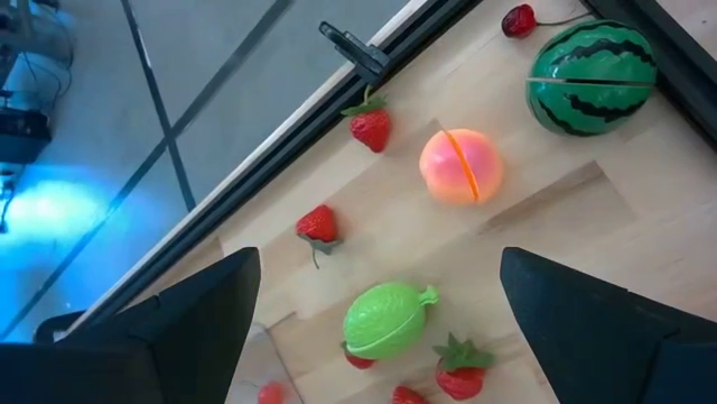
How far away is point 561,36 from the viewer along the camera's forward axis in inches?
7.63

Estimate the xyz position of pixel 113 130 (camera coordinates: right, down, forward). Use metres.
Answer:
(-1.570, -0.456, 2.337)

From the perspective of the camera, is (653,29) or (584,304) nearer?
(584,304)

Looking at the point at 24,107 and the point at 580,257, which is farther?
the point at 24,107

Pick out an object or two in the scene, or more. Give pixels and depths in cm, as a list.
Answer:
- watermelon (590, 73): 18.1 cm

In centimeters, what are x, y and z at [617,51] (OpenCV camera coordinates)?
(12.7, -7.3, 17.6)

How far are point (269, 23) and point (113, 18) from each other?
1485mm

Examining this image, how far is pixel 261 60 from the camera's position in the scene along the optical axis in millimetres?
1631

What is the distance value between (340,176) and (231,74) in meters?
1.632

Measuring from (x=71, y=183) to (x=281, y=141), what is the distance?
3085mm

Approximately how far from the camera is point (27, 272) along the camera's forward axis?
3081 mm

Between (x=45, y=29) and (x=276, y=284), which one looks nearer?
(x=276, y=284)

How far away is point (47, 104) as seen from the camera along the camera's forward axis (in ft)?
9.196

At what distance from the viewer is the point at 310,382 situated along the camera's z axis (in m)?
0.342

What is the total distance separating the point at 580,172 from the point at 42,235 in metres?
3.815

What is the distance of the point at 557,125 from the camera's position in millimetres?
201

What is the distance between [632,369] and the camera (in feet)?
0.213

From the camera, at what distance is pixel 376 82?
28.8cm
